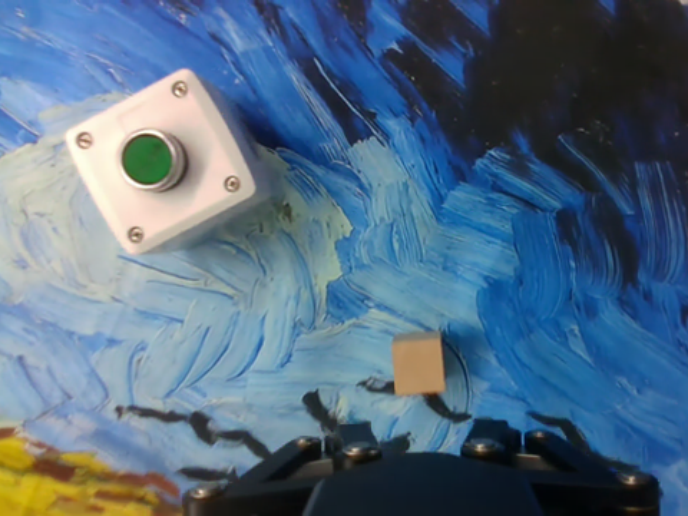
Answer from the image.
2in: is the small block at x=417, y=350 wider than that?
No.
